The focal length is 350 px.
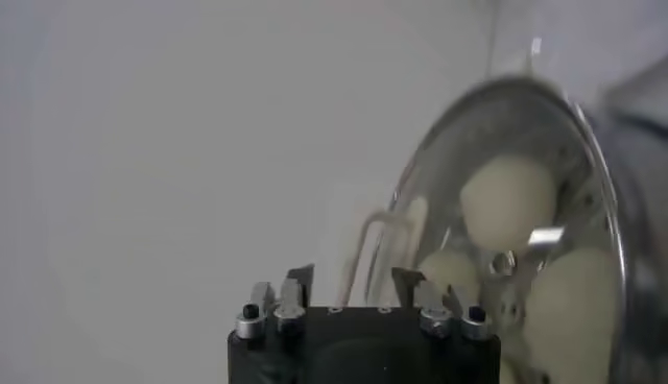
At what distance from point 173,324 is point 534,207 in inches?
18.82

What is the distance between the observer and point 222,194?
54.1 centimetres

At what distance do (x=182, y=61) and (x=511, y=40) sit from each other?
644mm

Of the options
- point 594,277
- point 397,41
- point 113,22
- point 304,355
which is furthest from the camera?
point 397,41

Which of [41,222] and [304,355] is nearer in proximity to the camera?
[304,355]

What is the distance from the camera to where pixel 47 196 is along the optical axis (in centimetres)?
48.7

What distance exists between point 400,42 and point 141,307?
652mm

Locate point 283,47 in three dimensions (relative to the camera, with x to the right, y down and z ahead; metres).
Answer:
(-0.092, -0.271, 0.619)

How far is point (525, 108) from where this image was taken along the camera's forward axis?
0.277 metres

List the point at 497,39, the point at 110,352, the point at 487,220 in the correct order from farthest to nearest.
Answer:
1. the point at 497,39
2. the point at 110,352
3. the point at 487,220

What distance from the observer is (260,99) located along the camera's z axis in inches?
23.06

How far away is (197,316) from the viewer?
0.498 metres

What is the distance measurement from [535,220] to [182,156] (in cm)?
48.6

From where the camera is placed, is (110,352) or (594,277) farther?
(110,352)

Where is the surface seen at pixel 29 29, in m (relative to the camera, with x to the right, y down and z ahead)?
(-0.460, -0.253, 0.517)

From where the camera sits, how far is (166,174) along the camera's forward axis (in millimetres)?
526

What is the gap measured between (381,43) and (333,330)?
646 mm

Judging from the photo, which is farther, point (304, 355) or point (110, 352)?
point (110, 352)

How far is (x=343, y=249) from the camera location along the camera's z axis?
56.4cm

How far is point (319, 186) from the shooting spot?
579 mm

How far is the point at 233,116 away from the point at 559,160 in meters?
0.470

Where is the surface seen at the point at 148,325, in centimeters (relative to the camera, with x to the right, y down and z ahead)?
(-26.2, 17.9, 48.2)

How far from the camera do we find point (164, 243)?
0.508 metres
